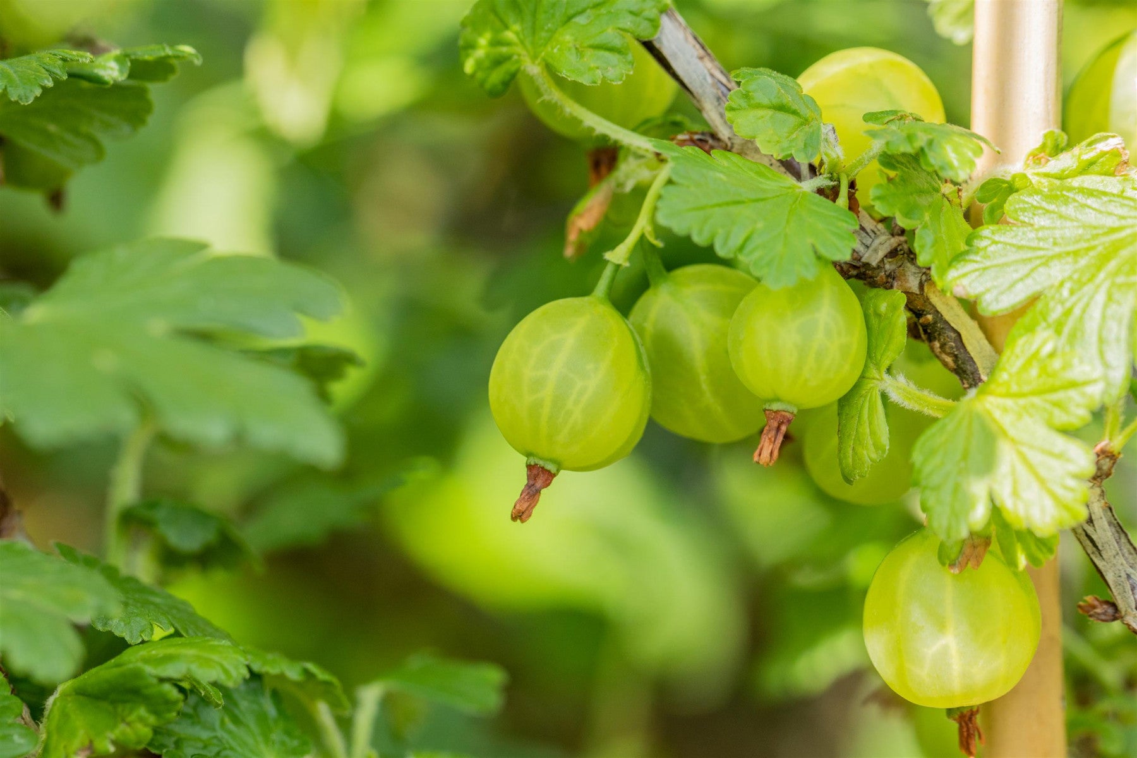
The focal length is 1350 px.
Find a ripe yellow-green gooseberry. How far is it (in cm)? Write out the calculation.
Location: (570, 392)
Edge pixels: (527, 520), (597, 297)
Span in the image = √((597 - 527)² + (520 - 297)²) = 234 px
Real span ≈ 2.7 cm
Depth = focal length · real span / span in the image = 1350 · 2.7 / 234 = 15.6 cm
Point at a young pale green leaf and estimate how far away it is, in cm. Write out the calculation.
Location: (1012, 446)
Edge pixels: (944, 539), (1076, 357)
Span in the image = √((1076 - 944)² + (539 - 357)²) = 225 px
Real span ≈ 2.2 cm
Depth = focal length · real span / span in the image = 1350 · 2.2 / 225 = 13.2 cm
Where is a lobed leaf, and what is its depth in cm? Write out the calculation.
Location: (753, 215)
Edge pixels: (657, 146), (848, 256)
Span in the image = √((848 - 657)² + (256 - 146)²) = 220 px
Real span ≈ 2.3 cm
Depth = focal length · real span / span in the image = 1350 · 2.3 / 220 = 14.1 cm
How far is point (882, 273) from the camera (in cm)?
15.2
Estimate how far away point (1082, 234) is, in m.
0.141
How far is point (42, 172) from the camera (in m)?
0.187
